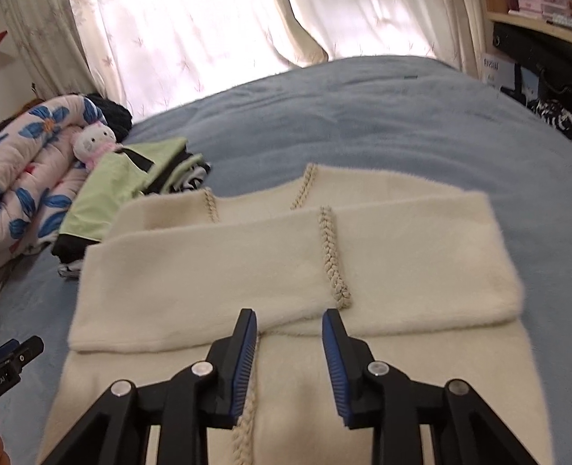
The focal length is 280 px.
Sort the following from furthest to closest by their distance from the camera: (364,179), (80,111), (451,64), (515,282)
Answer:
(451,64), (80,111), (364,179), (515,282)

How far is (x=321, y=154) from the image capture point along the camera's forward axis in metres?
0.47

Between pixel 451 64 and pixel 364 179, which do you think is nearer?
pixel 364 179

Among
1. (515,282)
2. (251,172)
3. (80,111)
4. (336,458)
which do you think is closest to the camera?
(336,458)

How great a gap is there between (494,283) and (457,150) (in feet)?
0.94

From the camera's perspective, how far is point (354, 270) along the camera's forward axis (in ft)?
0.89

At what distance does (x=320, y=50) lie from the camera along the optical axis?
3.259 feet

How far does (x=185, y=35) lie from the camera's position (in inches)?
36.87

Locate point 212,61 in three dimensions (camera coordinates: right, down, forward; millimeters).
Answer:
(-337, -791, 1049)

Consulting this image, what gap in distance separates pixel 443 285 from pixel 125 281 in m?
0.39

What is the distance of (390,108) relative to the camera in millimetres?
548

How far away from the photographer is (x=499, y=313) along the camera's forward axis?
18.5 centimetres

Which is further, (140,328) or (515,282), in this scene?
(140,328)

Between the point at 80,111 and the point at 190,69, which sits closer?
the point at 80,111

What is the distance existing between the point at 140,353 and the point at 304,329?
189 mm

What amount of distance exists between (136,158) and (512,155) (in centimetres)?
77.3

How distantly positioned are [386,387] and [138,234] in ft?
1.23

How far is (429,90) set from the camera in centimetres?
58.1

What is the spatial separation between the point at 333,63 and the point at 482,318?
1090mm

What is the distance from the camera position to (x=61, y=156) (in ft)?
2.19

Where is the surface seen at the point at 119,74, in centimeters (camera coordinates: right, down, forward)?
(-81.7, -78.7, 99.6)

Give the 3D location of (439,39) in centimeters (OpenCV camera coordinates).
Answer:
(66.3, -85.6, 83.1)

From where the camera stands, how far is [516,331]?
0.561ft
